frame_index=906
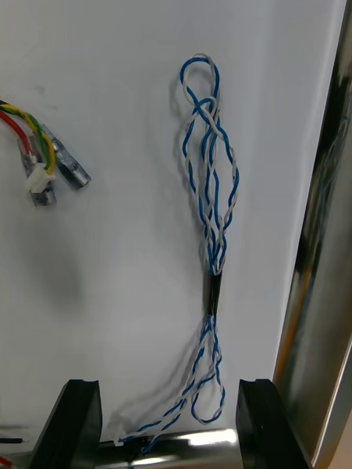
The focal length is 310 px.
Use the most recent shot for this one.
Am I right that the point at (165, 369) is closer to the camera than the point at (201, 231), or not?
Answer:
no
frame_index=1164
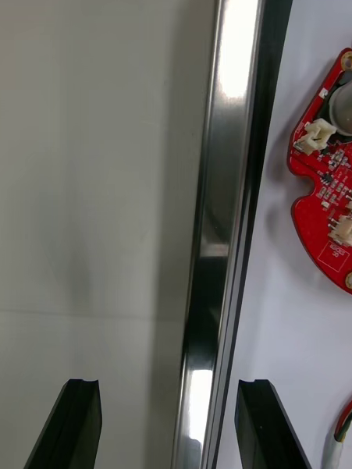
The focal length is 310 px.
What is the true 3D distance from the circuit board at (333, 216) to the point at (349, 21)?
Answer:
about 0.059 m
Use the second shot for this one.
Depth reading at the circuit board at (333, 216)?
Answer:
about 0.098 m
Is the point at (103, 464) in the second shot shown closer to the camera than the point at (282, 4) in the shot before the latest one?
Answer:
no
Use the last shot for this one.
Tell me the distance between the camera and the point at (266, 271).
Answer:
about 0.118 m
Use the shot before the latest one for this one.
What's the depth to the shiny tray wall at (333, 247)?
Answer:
about 0.119 m
